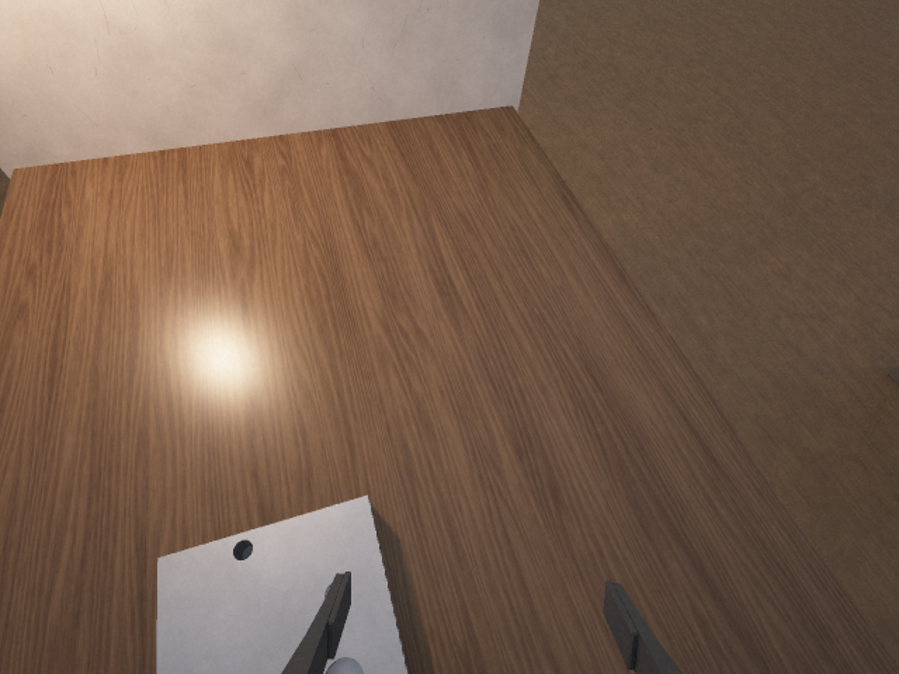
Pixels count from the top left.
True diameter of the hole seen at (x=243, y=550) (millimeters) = 14 mm
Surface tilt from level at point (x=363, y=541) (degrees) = 0°
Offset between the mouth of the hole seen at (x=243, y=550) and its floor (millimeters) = 22 mm
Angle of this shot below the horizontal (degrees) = 56°
